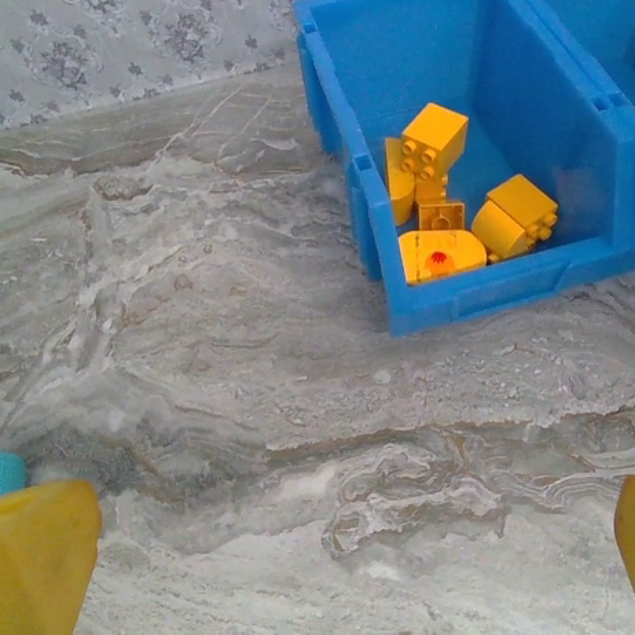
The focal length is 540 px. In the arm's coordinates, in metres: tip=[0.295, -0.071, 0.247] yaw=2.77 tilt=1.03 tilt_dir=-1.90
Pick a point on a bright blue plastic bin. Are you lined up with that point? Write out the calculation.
Bright blue plastic bin: at (474, 44)
Spot straight below the gripper: (386, 608)
Offset right in the picture ~ 0.089 m
Offset up in the picture ~ 0.386 m
Picture right, in the arm's axes = (cos(yaw), sin(yaw)) = (cos(2.77), sin(2.77)) = (-0.932, 0.363)
Picture up, in the arm's axes = (-sin(yaw), cos(yaw)) = (-0.363, -0.932)
Move = offset right * picture right + offset up * picture up = 0.089 * (-0.932, 0.363) + 0.386 * (-0.363, -0.932) = (-0.223, -0.327) m
Target = tip + move = (0.295, -0.071) + (-0.223, -0.327) = (0.072, -0.398) m
Distance to move = sqrt((-0.223)**2 + (-0.327)**2) = 0.396 m
Lined up (within 0.02 m)? 0.396 >= 0.02, so no
